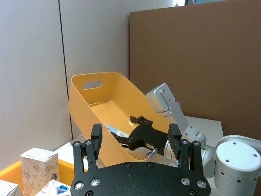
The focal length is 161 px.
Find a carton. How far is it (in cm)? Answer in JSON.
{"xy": [38, 165], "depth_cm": 30.5}
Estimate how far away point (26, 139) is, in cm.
42.6
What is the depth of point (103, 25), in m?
0.66
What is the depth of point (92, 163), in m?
0.14
